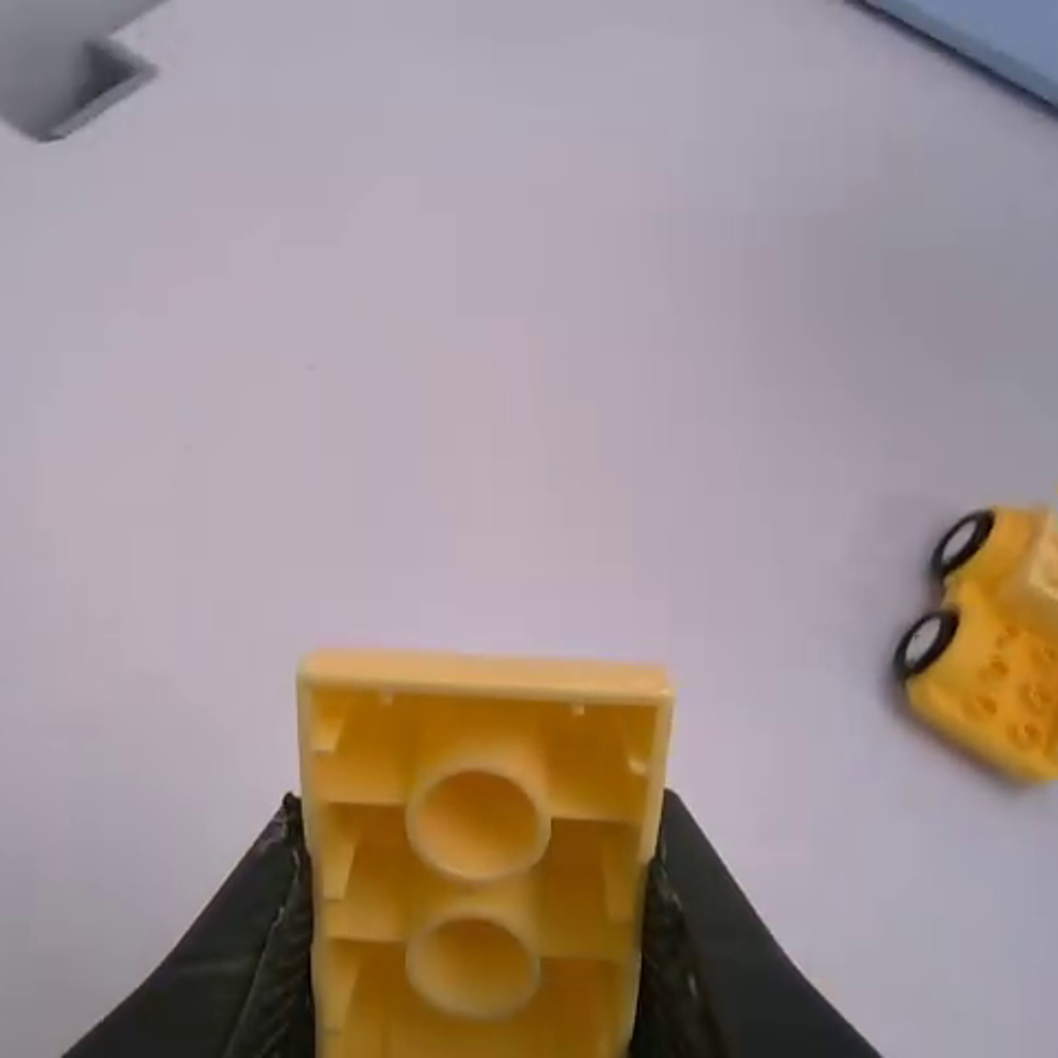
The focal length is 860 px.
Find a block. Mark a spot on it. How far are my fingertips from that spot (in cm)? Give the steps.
Where the fingertips would meet: at (444, 849), depth ≈ 9.5 cm
Block: at (477, 849), depth ≈ 7.8 cm
Ahead = object depth - fingertip depth = 7.8 - 9.5 = -1.7 cm
Right of the fingertips ≈ 0.3 cm
Down from the fingertips ≈ -0.6 cm
Total distance = sqrt(ahead^2 + right^2 + down^2) = sqrt((-1.7)^2 + 0.3^2 + (-0.6)^2) = 1.8 cm
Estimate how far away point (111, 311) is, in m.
0.310
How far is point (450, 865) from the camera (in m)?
0.077
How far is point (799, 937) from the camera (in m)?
0.252
